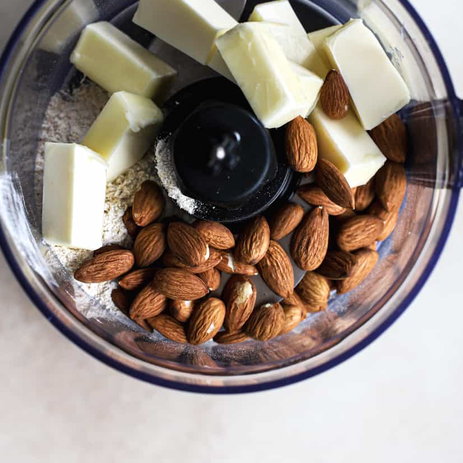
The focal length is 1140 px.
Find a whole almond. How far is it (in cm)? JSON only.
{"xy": [238, 301], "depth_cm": 41.7}
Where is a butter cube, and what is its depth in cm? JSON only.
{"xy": [367, 73], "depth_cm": 39.6}
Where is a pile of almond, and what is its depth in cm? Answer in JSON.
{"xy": [214, 250], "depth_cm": 40.7}
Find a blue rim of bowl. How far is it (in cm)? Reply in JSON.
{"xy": [176, 381], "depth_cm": 42.5}
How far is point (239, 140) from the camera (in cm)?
38.0
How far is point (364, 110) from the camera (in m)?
0.401
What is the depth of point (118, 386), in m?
0.475
